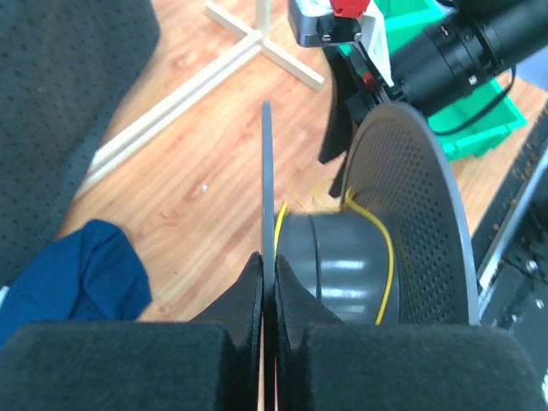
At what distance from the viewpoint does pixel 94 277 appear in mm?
438

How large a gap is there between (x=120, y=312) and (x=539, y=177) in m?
0.645

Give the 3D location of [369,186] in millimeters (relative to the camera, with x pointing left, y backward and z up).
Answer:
(-54, -212, 11)

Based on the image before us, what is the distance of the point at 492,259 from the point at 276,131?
14.59 inches

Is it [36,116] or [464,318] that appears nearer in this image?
[464,318]

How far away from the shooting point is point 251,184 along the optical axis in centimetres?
55.4

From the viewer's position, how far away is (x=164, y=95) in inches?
24.14

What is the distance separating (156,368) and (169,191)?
0.533 m

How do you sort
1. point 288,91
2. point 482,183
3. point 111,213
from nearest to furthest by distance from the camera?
point 111,213 < point 482,183 < point 288,91

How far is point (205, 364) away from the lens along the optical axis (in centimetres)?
3.2

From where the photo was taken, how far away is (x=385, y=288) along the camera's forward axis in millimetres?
171

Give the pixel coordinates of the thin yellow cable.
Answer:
(391, 258)

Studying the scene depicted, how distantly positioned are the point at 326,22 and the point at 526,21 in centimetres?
12.9

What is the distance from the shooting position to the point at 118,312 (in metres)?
0.440

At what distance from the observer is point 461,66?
0.815 ft

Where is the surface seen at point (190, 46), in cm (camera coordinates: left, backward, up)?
(15.0, -66.2, 28.5)

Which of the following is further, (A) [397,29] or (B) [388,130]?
(A) [397,29]

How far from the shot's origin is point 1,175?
363 millimetres
